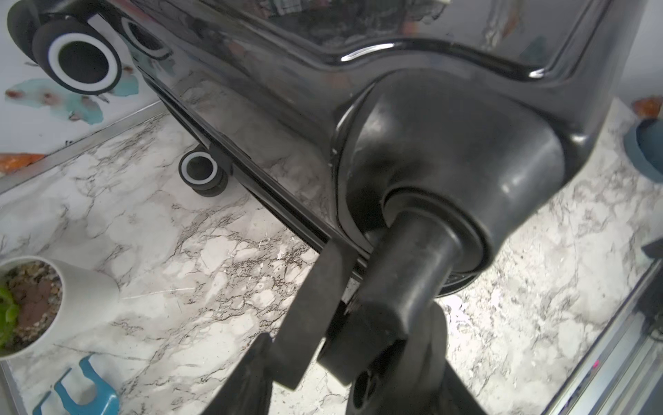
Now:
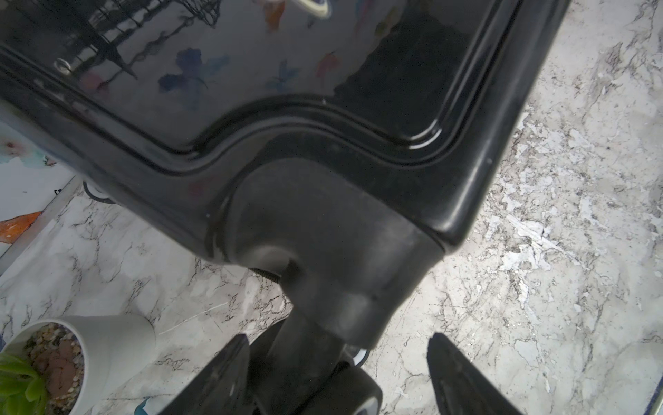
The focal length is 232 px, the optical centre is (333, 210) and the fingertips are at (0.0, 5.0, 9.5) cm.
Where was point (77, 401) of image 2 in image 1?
[42, 335]
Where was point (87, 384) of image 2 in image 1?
[56, 323]
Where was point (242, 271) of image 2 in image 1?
[216, 265]
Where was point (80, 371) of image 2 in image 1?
[52, 310]
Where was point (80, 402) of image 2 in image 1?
[44, 336]
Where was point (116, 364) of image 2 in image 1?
[80, 313]
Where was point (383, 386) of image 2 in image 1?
[304, 397]
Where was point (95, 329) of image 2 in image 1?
[75, 277]
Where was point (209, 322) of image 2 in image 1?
[172, 301]
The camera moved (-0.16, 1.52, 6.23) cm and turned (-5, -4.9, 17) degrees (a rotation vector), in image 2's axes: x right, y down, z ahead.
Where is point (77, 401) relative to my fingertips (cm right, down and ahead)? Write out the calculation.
Match in image 1: (42, 335)
Lens distortion: small
Without the rotation = (42, 335) rotated by (5, 4.9, -17) degrees = (139, 366)
Disparity in x = 139 − 77 = 62 px
Pixels from centre = 139 − 333 = -194 px
Depth = (focal length × move right − pixels from centre × move ahead) / disparity = (232 × (-0.16) − (-194) × 6.23) / 62 = (-37.12 − (-1208.62)) / 62 = 1171.5 / 62 = 18.9 cm
Right of the camera ≈ -21.0 cm
Down from the camera ≈ 14.6 cm
Offset = (right, down, depth) − fingertips = (-21.0, 14.6, 18.9) − (0.0, 5.0, 9.5) = (-21.0, 9.6, 9.4) cm
Between the fingers? no
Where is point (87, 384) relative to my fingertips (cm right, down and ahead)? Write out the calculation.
Match in image 1: (56, 323)
Lens distortion: small
Without the rotation = (56, 323) rotated by (5, 4.9, -17) degrees = (146, 354)
Disparity in x = 146 − 87 = 59 px
Pixels from centre = 146 − 333 = -187 px
Depth = (focal length × move right − pixels from centre × move ahead) / disparity = (232 × (-0.16) − (-187) × 6.23) / 59 = (-37.12 − (-1165.01)) / 59 = 1127.89 / 59 = 19.1 cm
Right of the camera ≈ -20.4 cm
Down from the camera ≈ 13.4 cm
Offset = (right, down, depth) − fingertips = (-20.4, 13.4, 19.1) − (0.0, 5.0, 9.5) = (-20.4, 8.4, 9.6) cm
Between the fingers? no
